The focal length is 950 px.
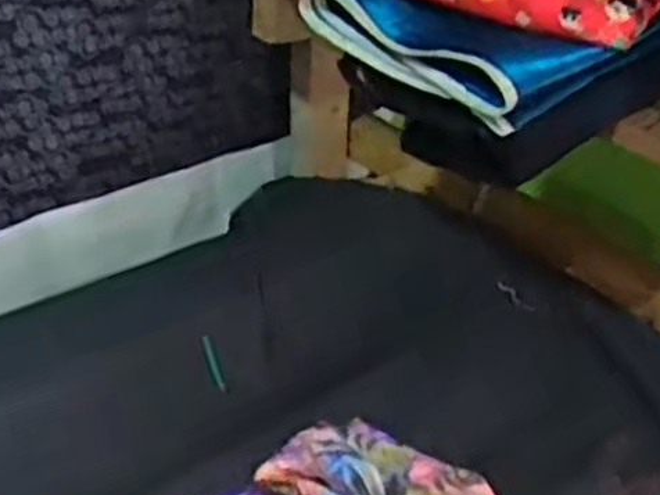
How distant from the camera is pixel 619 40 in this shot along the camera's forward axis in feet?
2.114

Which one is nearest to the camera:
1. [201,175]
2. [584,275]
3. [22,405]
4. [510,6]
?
[510,6]

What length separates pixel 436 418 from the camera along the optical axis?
2.458ft

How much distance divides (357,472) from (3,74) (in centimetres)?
53.9

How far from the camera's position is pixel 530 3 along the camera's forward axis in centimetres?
67.1

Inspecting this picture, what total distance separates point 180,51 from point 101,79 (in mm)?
95

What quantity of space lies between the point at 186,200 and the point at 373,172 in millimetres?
224

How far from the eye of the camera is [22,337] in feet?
2.614

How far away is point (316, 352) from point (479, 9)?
31.6 centimetres

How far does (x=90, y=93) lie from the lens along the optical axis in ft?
3.232

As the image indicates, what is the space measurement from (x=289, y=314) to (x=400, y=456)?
0.244 meters

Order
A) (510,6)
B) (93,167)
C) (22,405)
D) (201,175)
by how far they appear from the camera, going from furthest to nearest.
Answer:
1. (201,175)
2. (93,167)
3. (22,405)
4. (510,6)

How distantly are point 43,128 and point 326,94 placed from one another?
1.061ft

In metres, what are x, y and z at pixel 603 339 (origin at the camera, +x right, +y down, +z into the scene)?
(0.230, 0.077, 0.784)

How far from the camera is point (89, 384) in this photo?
802mm

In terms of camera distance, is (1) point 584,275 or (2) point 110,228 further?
(2) point 110,228

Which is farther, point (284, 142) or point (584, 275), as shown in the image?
point (284, 142)

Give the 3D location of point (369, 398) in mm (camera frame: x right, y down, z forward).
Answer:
(33, 124, 781)

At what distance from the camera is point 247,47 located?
1.065 metres

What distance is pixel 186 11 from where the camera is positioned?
1.018 metres

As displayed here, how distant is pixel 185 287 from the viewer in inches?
33.15

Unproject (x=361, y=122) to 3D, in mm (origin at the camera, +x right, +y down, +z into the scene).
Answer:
(37, -146, 1108)
